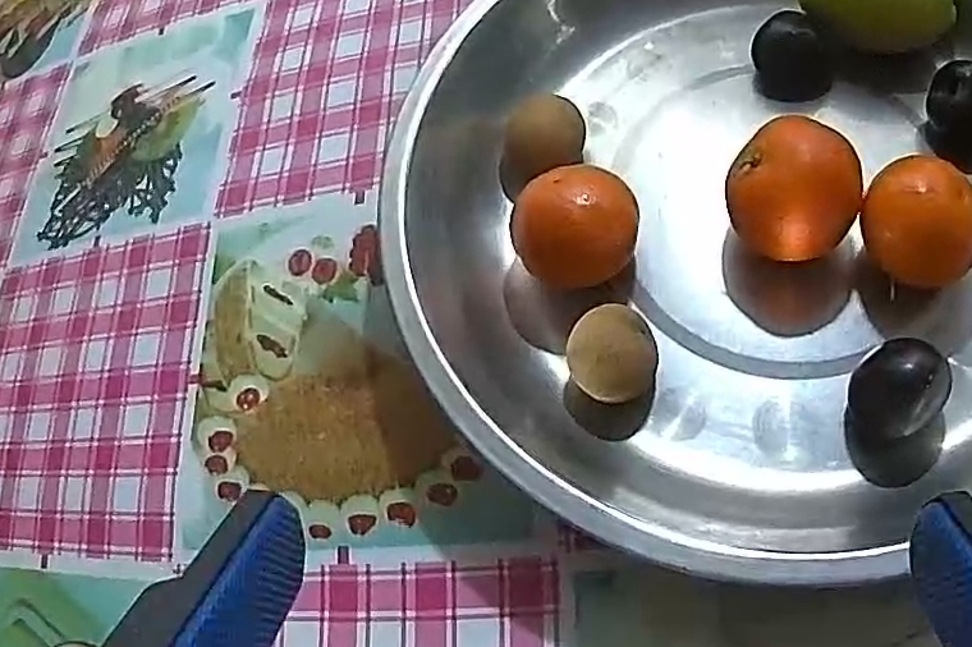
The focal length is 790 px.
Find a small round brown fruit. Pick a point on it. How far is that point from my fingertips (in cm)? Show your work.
Where the fingertips would meet: pixel (608, 498), depth ≈ 12.9 cm
Small round brown fruit: pixel (608, 352), depth ≈ 20.7 cm
Ahead = object depth - fingertip depth = 20.7 - 12.9 = 7.8 cm
Right of the fingertips ≈ 0.1 cm
Down from the fingertips ≈ -1.8 cm
Total distance = sqrt(ahead^2 + right^2 + down^2) = sqrt(7.8^2 + 0.1^2 + (-1.8)^2) = 8.0 cm
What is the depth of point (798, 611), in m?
0.183
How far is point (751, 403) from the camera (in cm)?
21.5
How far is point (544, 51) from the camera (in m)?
0.270
